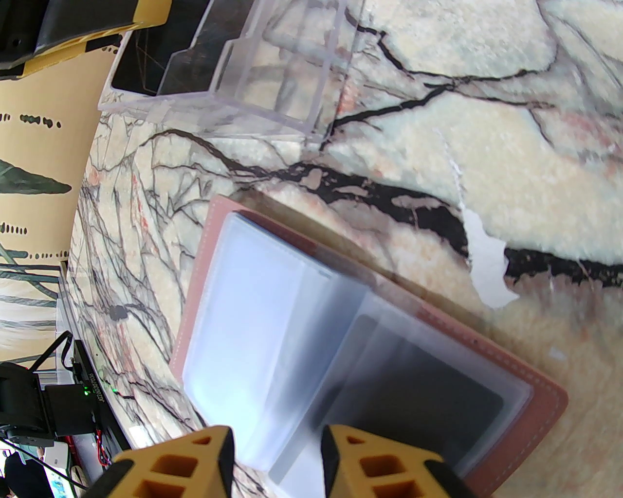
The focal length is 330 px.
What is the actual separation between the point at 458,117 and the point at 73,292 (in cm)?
48.1

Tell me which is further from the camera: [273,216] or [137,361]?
[137,361]

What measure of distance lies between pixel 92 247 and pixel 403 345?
348mm

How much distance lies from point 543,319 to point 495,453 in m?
0.040

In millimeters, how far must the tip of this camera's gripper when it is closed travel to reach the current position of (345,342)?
28

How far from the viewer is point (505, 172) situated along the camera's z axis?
0.076 metres

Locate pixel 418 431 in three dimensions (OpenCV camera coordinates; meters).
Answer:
(0.040, 0.052, 0.077)

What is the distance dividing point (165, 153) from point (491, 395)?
0.229 m

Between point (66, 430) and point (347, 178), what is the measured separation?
1.181ft

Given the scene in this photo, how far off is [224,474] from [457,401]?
0.222 feet

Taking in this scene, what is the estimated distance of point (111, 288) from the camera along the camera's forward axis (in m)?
0.271

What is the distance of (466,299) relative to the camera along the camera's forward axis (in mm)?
83

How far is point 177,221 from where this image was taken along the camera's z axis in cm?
19.2

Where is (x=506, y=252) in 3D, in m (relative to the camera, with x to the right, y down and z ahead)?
(0.064, 0.000, 0.075)

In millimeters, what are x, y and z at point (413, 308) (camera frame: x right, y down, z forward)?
(39, 17, 89)

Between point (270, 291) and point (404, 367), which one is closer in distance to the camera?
point (404, 367)

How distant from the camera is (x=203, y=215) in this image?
173 millimetres

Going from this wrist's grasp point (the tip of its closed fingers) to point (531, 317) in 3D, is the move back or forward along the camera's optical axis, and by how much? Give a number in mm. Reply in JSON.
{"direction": "back", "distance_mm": 22}

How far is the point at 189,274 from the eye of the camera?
7.01 inches

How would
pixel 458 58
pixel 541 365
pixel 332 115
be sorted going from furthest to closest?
pixel 332 115 → pixel 458 58 → pixel 541 365

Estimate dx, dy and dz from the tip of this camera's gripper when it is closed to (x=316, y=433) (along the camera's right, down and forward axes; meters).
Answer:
(0.010, 0.014, 0.010)

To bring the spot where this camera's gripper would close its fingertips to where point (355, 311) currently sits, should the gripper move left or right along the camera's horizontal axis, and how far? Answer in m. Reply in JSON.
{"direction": "right", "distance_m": 0.020}

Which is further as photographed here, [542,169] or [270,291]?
[270,291]

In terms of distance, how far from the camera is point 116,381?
0.858ft

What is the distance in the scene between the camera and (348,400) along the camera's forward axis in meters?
0.094

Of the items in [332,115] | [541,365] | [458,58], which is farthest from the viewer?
[332,115]

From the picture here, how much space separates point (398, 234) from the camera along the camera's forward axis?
0.100m
